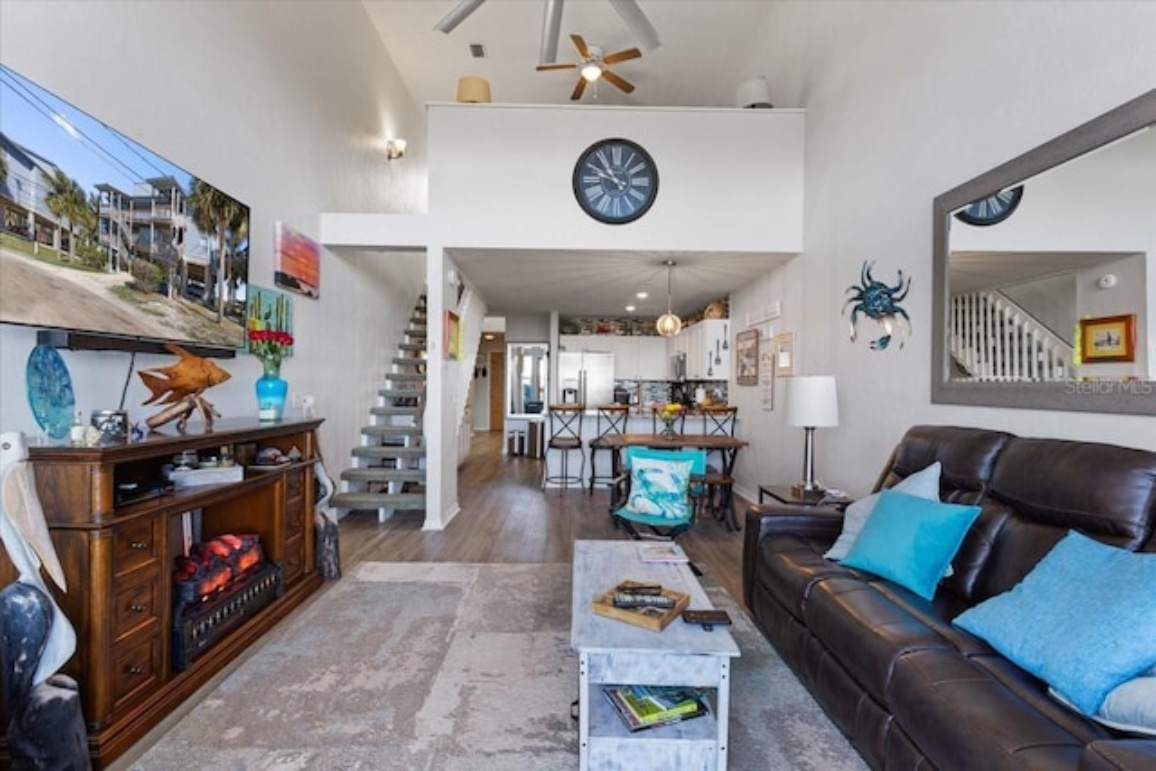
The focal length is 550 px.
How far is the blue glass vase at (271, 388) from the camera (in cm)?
314.1
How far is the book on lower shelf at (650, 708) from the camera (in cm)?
182.2
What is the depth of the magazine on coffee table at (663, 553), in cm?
262.9
